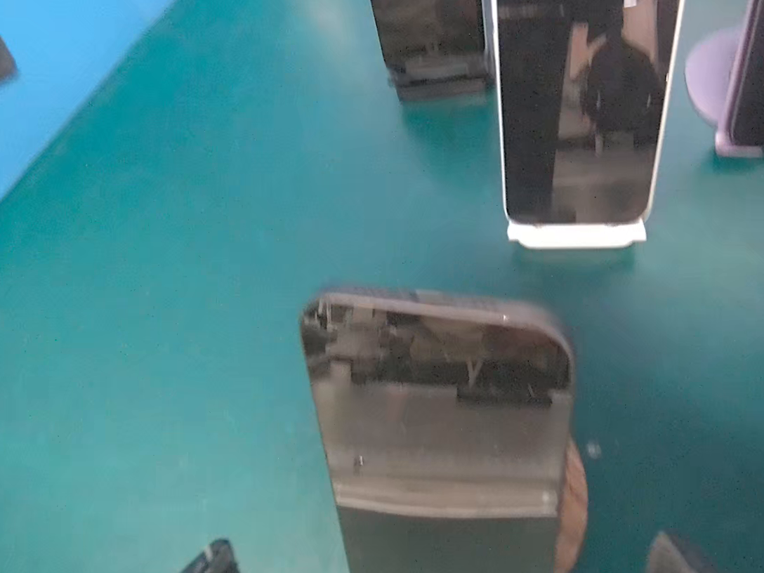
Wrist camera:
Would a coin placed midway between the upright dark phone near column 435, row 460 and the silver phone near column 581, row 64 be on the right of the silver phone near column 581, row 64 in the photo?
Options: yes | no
no
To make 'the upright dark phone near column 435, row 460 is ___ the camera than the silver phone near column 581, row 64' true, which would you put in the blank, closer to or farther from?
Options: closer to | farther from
closer to
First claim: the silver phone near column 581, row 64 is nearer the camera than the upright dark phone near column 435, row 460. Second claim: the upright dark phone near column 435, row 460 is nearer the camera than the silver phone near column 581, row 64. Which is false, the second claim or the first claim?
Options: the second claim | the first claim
the first claim
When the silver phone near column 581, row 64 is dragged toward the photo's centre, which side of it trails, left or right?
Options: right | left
right
